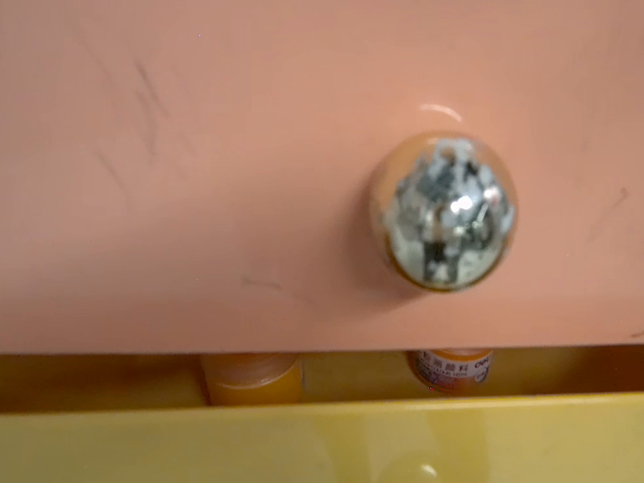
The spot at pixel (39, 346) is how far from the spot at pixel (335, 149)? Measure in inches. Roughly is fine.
2

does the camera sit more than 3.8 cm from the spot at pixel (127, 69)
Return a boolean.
true

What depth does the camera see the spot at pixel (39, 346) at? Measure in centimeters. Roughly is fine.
9

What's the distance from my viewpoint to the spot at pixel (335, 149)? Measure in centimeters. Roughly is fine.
7

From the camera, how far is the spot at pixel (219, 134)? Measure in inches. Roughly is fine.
3

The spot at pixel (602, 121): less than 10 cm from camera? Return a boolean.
true

